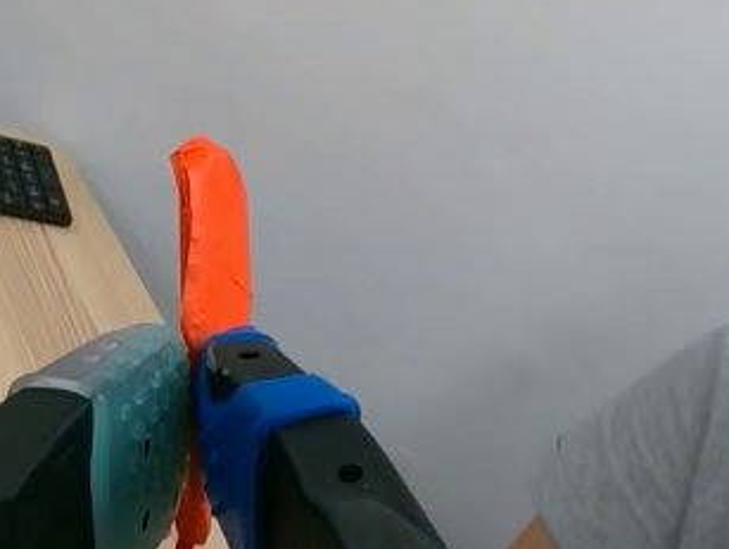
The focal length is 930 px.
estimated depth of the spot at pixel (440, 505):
104 centimetres
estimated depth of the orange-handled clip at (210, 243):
13 centimetres
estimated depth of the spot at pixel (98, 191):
96 centimetres
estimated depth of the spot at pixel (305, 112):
91 centimetres
